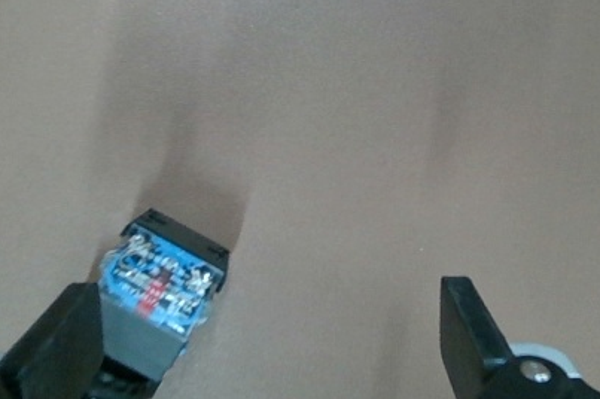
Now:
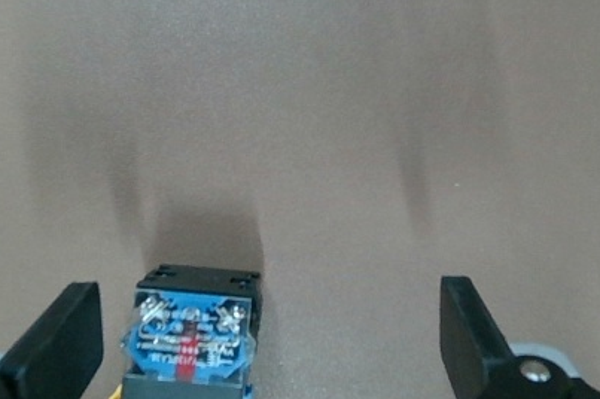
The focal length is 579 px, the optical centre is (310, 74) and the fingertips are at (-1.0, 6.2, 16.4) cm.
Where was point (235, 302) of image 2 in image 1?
[209, 270]
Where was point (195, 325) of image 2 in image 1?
[170, 275]
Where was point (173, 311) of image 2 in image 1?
[156, 256]
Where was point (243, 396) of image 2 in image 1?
[181, 349]
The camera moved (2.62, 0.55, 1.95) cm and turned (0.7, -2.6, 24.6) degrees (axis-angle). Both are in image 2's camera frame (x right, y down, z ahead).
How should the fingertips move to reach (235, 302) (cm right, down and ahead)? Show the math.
In image 1: (209, 270)
Lens distortion: small
Without the rotation = (209, 270) rotated by (-0.7, 2.6, -24.6) degrees = (327, 296)
Disparity in x = 327 − 235 = 92 px
Pixels from centre = 327 − 310 = 17 px
Depth = (focal length × move right − pixels from centre × move ahead) / disparity = (579 × 2.62 − 17 × 1.95) / 92 = (1516.98 − 33.15) / 92 = 1483.83 / 92 = 16.1 cm
Right of the camera = (x − centre x) × depth / focal length = (235 − 310) × 16.1 / 579 = -2.1 cm
Down from the camera = (y − centre y) × depth / focal length = (302 − 74) × 16.1 / 579 = 6.3 cm
From the fingertips = (right, down, depth) − fingertips = (-2.1, 6.3, 16.1) − (-1.0, 6.2, 16.4) = (-1.1, 0.1, -0.3) cm
Would the fingertips close on that exact spot? yes
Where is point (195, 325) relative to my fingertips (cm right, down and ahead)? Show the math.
In image 1: (170, 275)
Lens distortion: small
Without the rotation = (170, 275) rotated by (-0.7, 2.6, -24.6) degrees = (293, 316)
Disparity in x = 293 − 195 = 98 px
Pixels from centre = 293 − 310 = -17 px
Depth = (focal length × move right − pixels from centre × move ahead) / disparity = (579 × 2.62 − (-17) × 1.95) / 98 = (1516.98 − (-33.15)) / 98 = 1550.13 / 98 = 15.8 cm
Right of the camera = (x − centre x) × depth / focal length = (195 − 310) × 15.8 / 579 = -3.1 cm
Down from the camera = (y − centre y) × depth / focal length = (325 − 74) × 15.8 / 579 = 6.8 cm
From the fingertips = (right, down, depth) − fingertips = (-3.1, 6.8, 15.8) − (-1.0, 6.2, 16.4) = (-2.1, 0.6, -0.6) cm
Would the fingertips close on that exact spot? maybe
